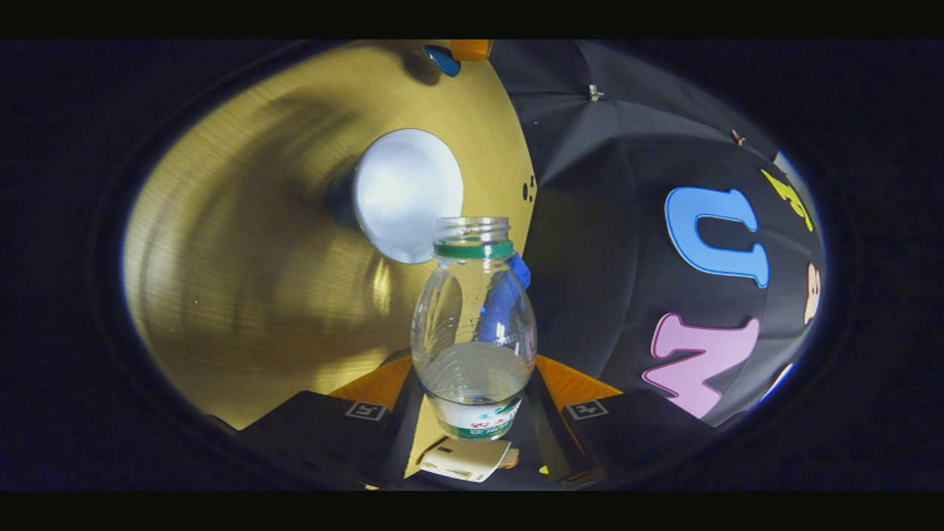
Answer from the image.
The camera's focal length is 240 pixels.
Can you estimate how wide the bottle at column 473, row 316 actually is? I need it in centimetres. 5.7 centimetres
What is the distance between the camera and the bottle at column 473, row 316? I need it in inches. 3.9 inches
